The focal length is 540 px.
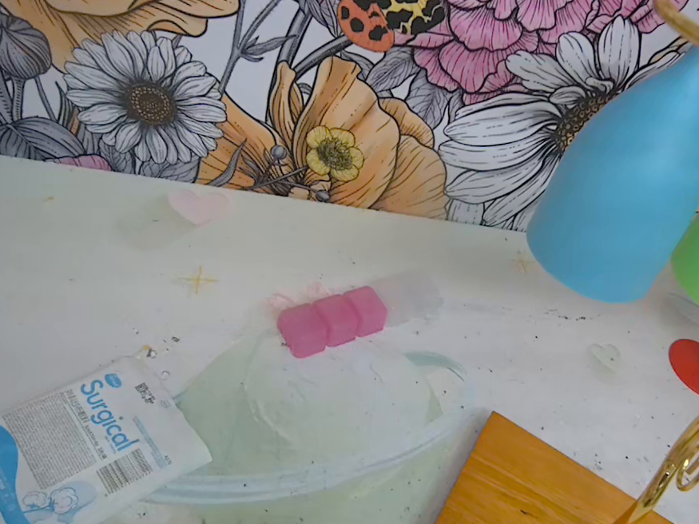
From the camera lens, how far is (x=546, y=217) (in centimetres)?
29.5

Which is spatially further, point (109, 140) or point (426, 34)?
point (109, 140)

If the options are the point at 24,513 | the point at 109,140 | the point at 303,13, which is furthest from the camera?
the point at 109,140

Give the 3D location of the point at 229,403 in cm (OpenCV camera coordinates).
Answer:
(-8.4, 9.9, 41.3)

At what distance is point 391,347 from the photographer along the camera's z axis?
471 millimetres

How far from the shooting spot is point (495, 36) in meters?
0.508

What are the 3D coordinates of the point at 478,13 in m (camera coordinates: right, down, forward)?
(0.120, -0.207, 0.497)

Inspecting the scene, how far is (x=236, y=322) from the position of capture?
468mm

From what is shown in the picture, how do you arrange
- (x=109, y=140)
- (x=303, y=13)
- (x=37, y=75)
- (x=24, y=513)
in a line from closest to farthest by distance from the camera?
(x=24, y=513), (x=303, y=13), (x=37, y=75), (x=109, y=140)

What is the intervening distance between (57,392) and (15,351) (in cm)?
5.1

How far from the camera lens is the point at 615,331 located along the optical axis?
1.728ft

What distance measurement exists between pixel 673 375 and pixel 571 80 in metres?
0.301

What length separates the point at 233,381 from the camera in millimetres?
427

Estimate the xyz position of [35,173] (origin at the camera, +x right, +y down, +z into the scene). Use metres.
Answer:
(-0.267, -0.068, 0.555)

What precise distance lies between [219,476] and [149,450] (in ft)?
0.151

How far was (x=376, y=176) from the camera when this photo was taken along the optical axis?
0.599 metres

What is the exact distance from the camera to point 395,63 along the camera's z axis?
52.8 centimetres

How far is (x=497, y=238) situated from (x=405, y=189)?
116 millimetres

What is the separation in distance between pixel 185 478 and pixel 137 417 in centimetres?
5.3

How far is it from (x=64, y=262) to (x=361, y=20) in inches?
12.17

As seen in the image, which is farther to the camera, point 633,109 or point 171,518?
point 171,518

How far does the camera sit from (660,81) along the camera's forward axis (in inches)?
9.67

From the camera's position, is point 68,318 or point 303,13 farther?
point 303,13
